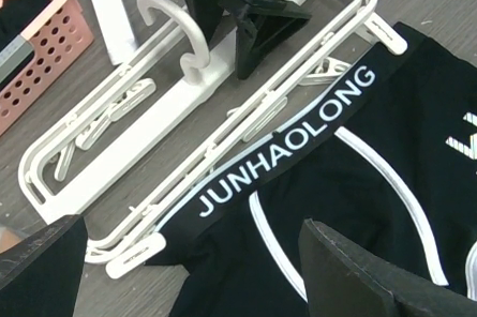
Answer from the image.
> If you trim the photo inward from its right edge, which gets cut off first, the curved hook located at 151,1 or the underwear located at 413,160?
the underwear
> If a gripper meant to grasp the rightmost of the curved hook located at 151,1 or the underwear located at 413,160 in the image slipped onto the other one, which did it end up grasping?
the curved hook
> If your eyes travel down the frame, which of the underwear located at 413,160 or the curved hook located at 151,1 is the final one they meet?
the underwear
